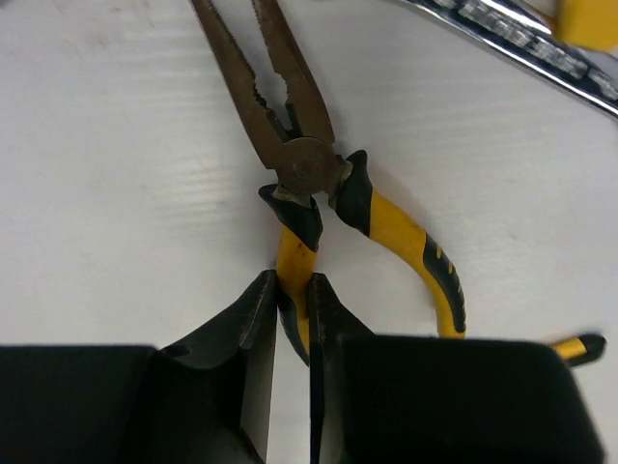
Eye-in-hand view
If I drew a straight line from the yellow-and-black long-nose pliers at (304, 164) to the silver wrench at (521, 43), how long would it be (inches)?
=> 2.8 in.
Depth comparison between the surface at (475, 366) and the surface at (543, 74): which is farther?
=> The surface at (543, 74).
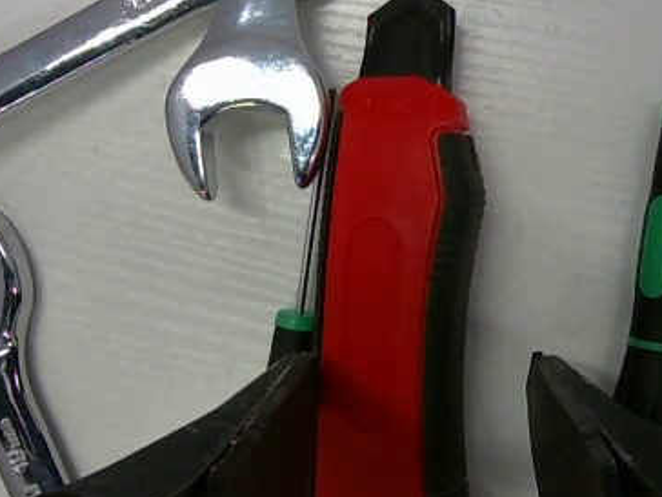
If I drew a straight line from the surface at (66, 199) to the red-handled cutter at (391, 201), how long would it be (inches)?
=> 3.2 in.
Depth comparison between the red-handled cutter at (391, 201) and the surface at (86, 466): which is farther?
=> The surface at (86, 466).
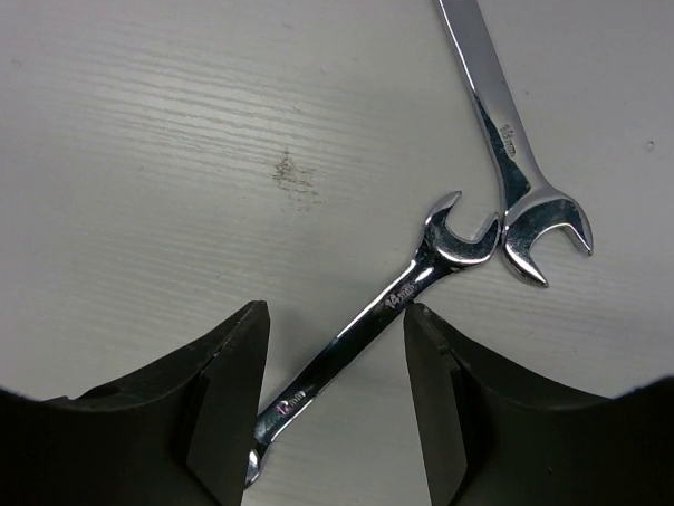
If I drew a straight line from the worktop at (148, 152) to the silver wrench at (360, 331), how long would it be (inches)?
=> 4.1 in.
